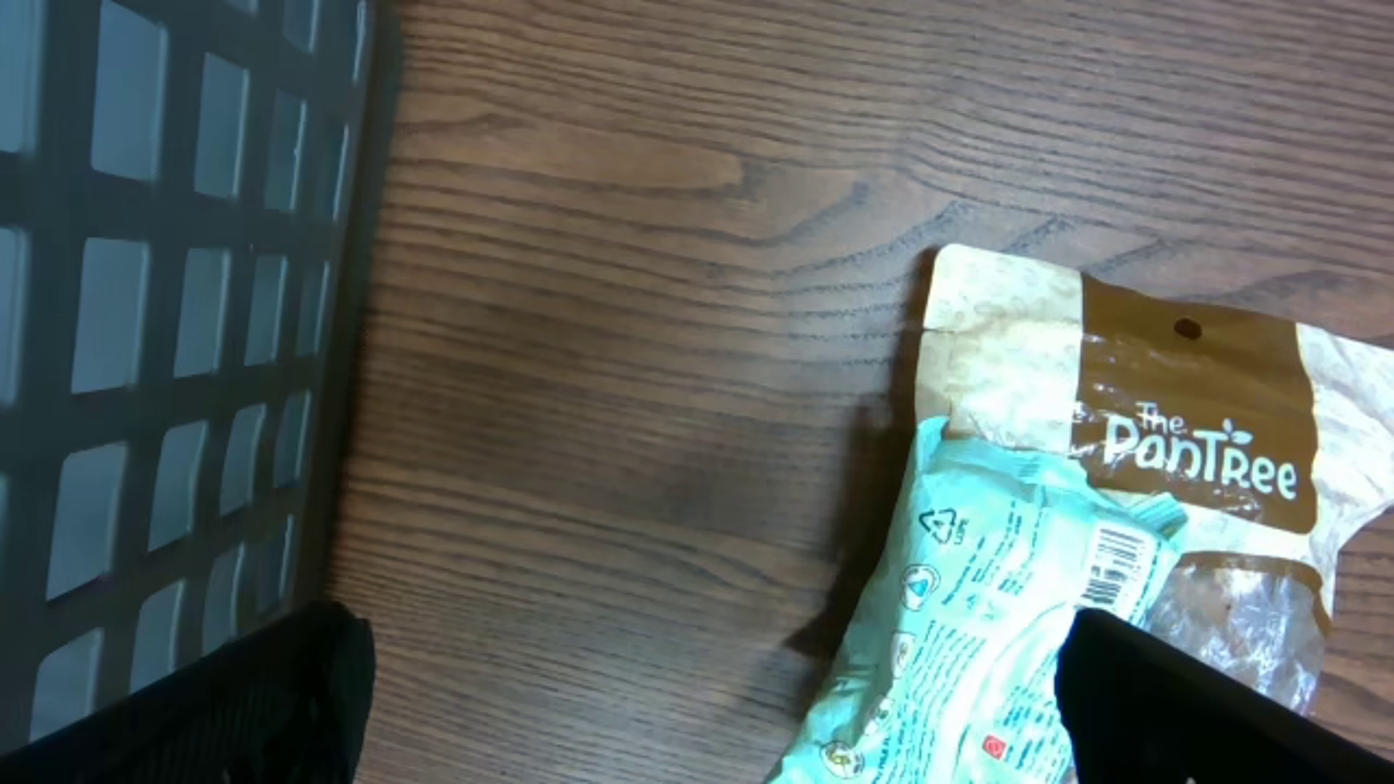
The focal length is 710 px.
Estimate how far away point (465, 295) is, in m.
0.24
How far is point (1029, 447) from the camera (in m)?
0.20
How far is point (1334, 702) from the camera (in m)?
0.23
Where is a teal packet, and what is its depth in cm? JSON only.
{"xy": [1013, 547], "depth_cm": 18.0}
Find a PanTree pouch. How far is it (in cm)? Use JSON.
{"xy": [1212, 403], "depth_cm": 19.6}
